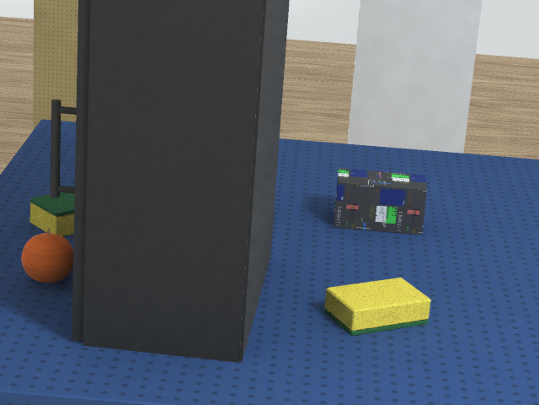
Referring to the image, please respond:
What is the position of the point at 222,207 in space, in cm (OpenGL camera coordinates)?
(-5.2, -0.5, -150.8)

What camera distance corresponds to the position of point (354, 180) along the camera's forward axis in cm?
198.7

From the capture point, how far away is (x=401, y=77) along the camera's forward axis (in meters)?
3.799

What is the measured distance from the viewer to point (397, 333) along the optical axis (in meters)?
1.674

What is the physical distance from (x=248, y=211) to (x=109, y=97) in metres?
0.198

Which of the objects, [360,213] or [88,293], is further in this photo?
[360,213]

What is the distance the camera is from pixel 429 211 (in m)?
2.097

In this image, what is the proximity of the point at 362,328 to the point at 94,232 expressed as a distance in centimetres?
35.8

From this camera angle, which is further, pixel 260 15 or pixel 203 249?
pixel 203 249

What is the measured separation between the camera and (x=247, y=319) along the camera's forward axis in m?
1.586

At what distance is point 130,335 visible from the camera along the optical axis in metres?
1.574

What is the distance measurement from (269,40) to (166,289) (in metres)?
0.307

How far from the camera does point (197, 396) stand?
148.7 centimetres

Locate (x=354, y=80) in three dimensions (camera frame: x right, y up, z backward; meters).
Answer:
(0.241, 0.343, -3.809)

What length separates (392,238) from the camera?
197.9 centimetres

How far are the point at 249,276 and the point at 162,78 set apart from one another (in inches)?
10.11
